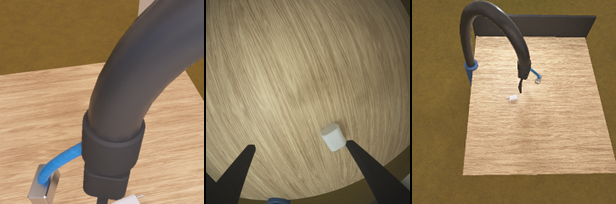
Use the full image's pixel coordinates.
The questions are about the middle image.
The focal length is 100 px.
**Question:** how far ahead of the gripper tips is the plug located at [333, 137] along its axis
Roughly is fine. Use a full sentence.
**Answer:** Looking down the gripper's axis, the fingertips are behind the plug located at [333, 137] by 0.05 metres.

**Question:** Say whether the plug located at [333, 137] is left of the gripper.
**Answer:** Nope

